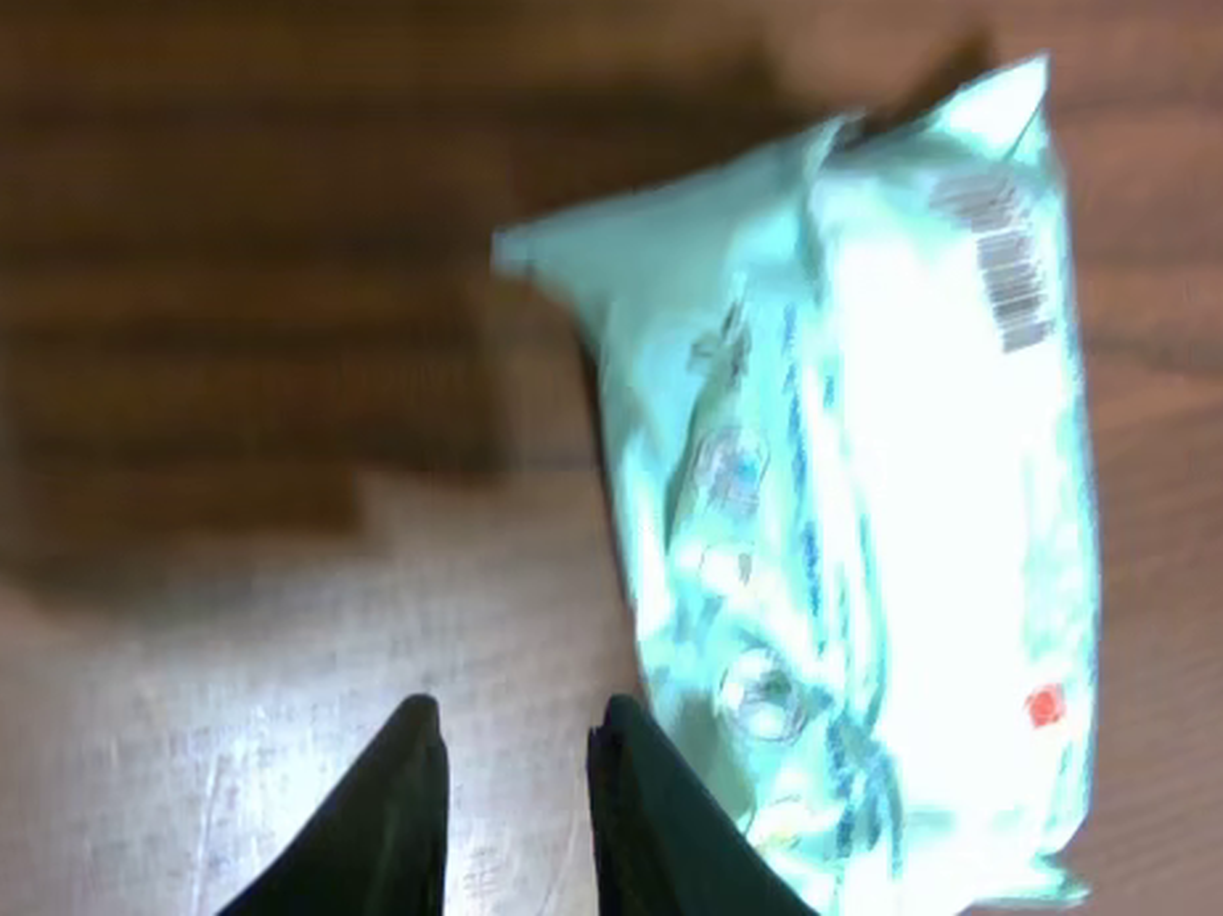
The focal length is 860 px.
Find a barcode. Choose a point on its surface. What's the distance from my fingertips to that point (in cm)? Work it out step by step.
Where the fingertips would meet: pixel (502, 744), depth ≈ 9.5 cm
Barcode: pixel (978, 197), depth ≈ 10.8 cm
Forward = object depth - fingertip depth = 10.8 - 9.5 = 1.3 cm
Right of the fingertips ≈ 6.0 cm
Down from the fingertips ≈ -6.4 cm
Total distance = √(forward² + right² + down²) = √(1.3² + 6.0² + (-6.4)²) = 8.9 cm
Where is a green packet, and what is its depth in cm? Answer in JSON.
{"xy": [819, 295], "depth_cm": 10.0}
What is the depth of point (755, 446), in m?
0.105
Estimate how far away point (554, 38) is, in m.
0.111
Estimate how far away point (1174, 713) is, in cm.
16.8
